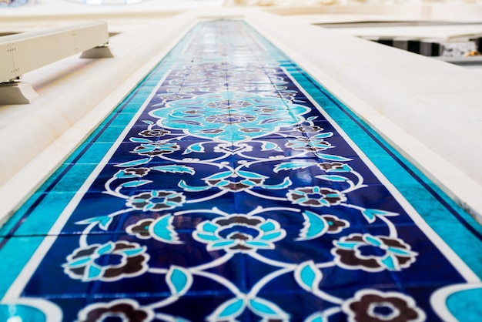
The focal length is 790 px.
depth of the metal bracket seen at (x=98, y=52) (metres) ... 2.8
